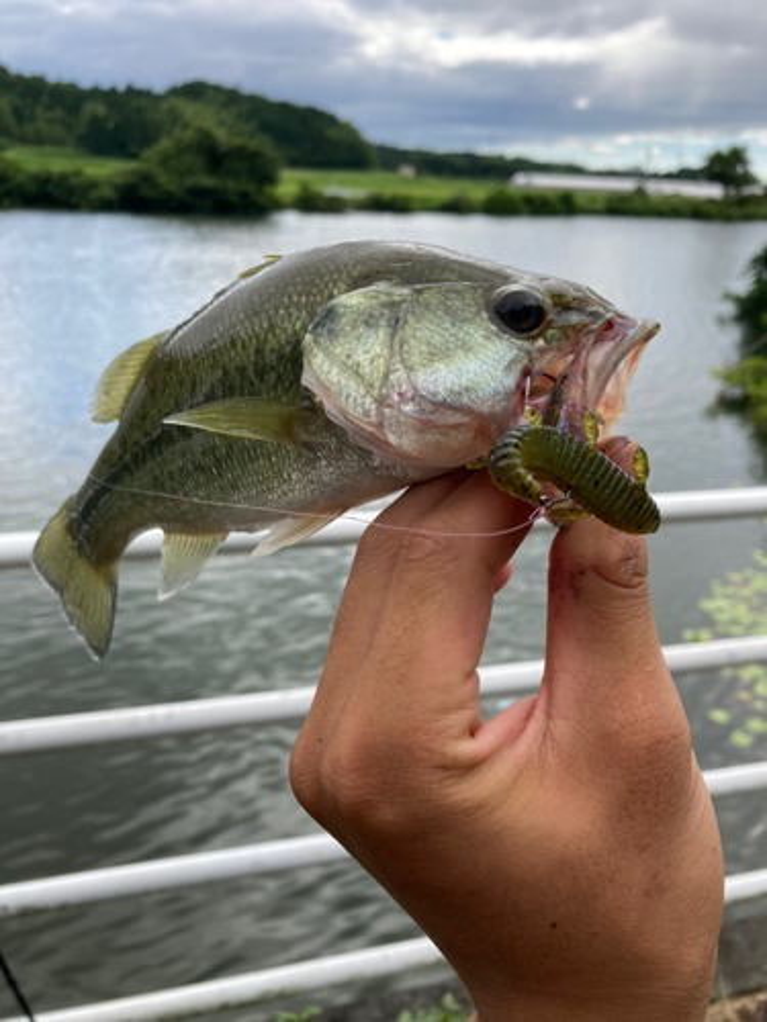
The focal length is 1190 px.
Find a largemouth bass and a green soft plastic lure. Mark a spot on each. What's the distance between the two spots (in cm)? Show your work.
Largemouth bass: at (322, 401), depth ≈ 32.2 cm
Green soft plastic lure: at (573, 475), depth ≈ 28.9 cm
Difference in the image plane ≈ 6.6 cm
Depth difference = 32.2 − 28.9 = 3.3 cm
Distance = √(difference in the image plane² + depth difference²) = √(6.6² + 3.3²) = 7.4 cm
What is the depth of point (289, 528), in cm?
34.4
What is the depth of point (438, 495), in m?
0.325
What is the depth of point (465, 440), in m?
0.312
